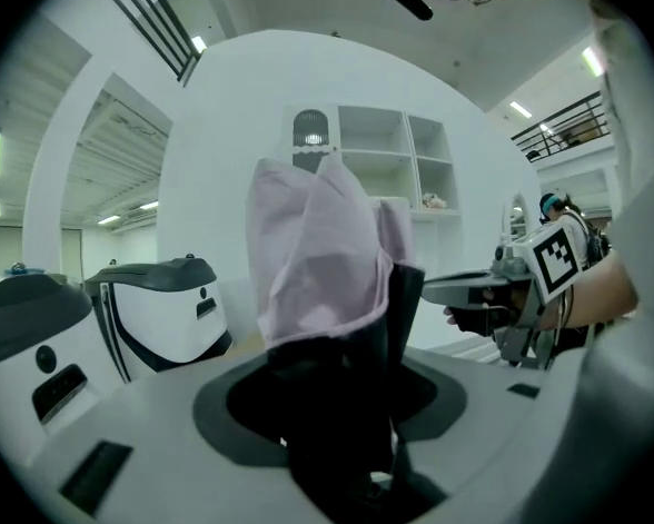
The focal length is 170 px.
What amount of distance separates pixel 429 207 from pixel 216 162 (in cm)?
140.9

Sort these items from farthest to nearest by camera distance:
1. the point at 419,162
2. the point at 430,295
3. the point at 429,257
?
the point at 429,257 → the point at 419,162 → the point at 430,295

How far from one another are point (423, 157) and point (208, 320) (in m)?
1.386

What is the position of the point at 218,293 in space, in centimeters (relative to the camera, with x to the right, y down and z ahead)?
(-60.1, 17.5, 83.2)

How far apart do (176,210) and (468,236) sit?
2053 millimetres

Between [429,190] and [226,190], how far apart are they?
1338mm

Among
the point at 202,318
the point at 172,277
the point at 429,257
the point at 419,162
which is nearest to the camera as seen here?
the point at 172,277

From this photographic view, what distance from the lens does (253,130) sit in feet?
3.083

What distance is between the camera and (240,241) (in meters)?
1.008

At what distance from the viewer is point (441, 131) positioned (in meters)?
0.776

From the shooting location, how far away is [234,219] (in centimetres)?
99.5

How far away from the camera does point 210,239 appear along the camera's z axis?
1005 millimetres

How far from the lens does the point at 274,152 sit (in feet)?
3.136

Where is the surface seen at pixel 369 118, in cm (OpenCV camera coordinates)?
(25.6, -85.9, 80.2)

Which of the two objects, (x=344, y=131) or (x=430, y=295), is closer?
(x=430, y=295)

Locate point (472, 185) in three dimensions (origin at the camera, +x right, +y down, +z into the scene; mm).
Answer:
(966, -509, 850)

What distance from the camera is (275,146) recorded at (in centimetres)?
95.1

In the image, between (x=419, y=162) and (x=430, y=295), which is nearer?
(x=430, y=295)

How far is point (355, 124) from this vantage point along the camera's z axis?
859 mm

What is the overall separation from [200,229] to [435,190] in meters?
1.598

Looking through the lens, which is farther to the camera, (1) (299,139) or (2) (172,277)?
(1) (299,139)

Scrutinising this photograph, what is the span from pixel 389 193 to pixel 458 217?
1.456 feet

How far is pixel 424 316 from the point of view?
693mm
